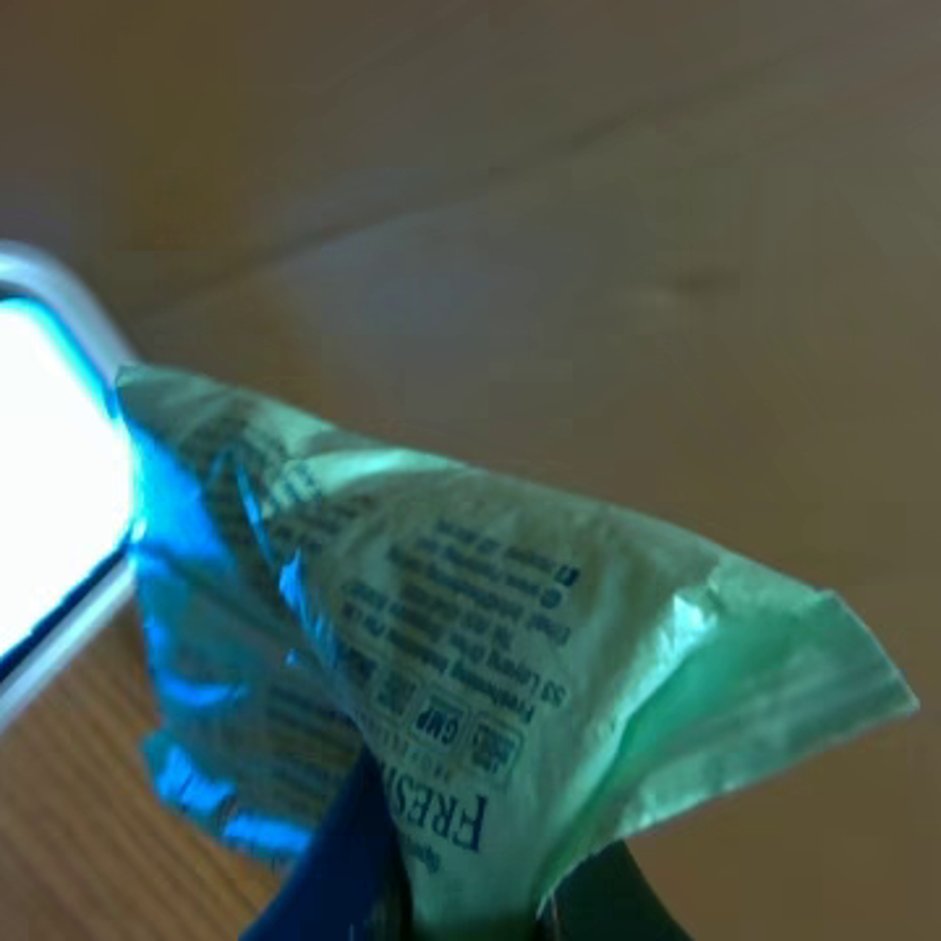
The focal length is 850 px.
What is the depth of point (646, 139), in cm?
21.9
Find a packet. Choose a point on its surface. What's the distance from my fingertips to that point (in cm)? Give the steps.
Where the fingertips would meet: pixel (479, 778), depth ≈ 9.5 cm
Packet: pixel (578, 670), depth ≈ 7.5 cm
Ahead = object depth - fingertip depth = 7.5 - 9.5 = -2.0 cm
Right of the fingertips ≈ 0.9 cm
Down from the fingertips ≈ -1.7 cm
Total distance = √(ahead² + right² + down²) = √((-2.0)² + 0.9² + (-1.7)²) = 2.8 cm
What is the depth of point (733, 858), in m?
0.312
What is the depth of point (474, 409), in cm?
26.3
